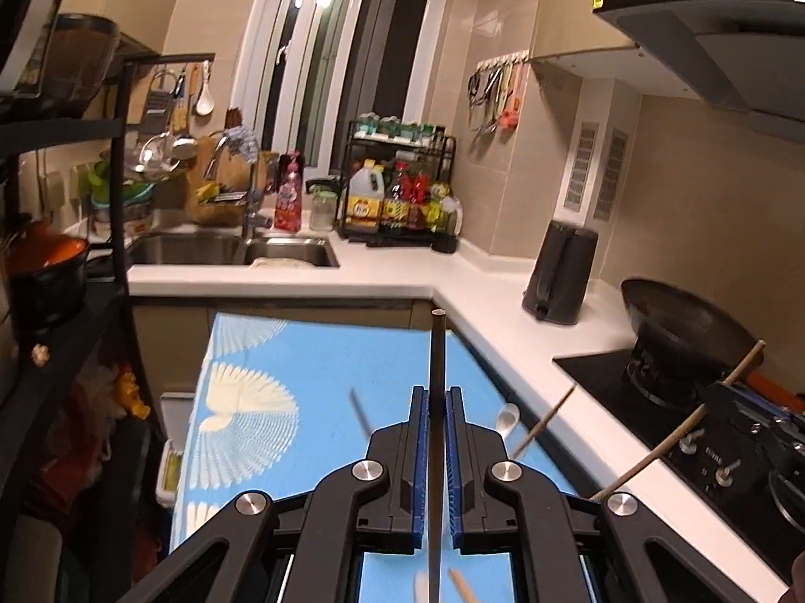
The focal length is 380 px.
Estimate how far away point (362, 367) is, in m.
0.653
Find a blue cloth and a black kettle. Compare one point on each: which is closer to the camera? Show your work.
Blue cloth: at (296, 370), depth ≈ 60.2 cm
Black kettle: at (560, 277), depth ≈ 84.5 cm
Depths: 60.2 < 84.5
Closer to the camera: blue cloth
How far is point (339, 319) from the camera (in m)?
0.928
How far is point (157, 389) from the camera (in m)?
0.795
